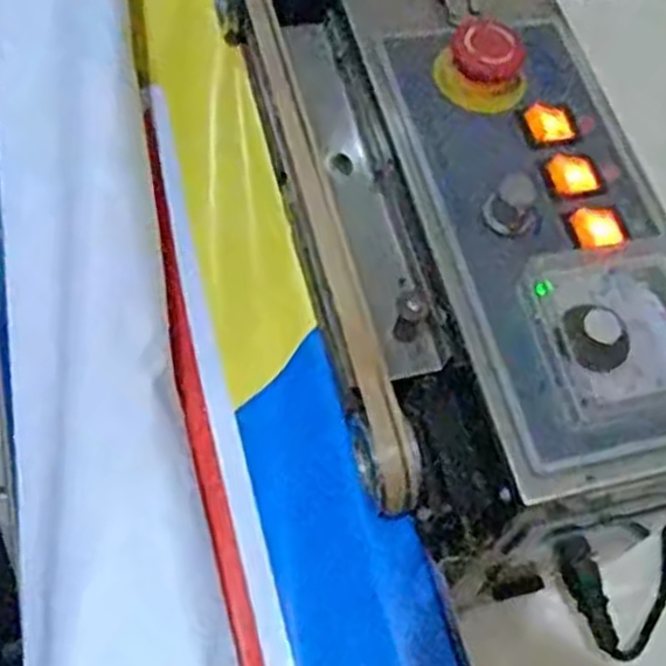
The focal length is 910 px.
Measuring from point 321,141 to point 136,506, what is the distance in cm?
20.8

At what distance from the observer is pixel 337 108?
48.8 cm

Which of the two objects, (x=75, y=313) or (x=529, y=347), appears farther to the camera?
(x=75, y=313)

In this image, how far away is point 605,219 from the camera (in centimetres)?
44.1

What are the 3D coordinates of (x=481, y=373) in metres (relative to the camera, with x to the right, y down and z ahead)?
(0.067, 0.018, 0.407)

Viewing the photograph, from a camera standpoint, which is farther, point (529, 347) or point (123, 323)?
point (123, 323)

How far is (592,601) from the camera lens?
0.531 meters

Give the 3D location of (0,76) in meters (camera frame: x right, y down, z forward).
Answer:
(-0.208, -0.161, 0.571)

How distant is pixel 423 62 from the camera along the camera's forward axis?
1.589 ft

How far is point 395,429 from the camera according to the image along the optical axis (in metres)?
0.415

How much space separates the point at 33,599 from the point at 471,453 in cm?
21.1

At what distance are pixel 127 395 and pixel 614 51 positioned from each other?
25.00 inches

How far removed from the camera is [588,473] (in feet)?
1.268

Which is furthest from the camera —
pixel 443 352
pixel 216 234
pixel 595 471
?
pixel 216 234

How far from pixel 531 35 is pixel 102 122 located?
24.5 centimetres

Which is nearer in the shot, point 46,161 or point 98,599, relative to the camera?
point 98,599

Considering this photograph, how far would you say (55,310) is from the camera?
484 mm

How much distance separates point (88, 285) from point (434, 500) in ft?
0.678

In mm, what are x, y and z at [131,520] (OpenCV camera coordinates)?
(-91, 85, 420)

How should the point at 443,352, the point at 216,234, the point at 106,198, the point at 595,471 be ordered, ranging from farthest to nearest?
the point at 216,234
the point at 106,198
the point at 443,352
the point at 595,471

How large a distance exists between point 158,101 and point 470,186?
236 millimetres

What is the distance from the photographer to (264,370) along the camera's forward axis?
19.67 inches

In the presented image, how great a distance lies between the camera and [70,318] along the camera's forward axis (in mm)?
474
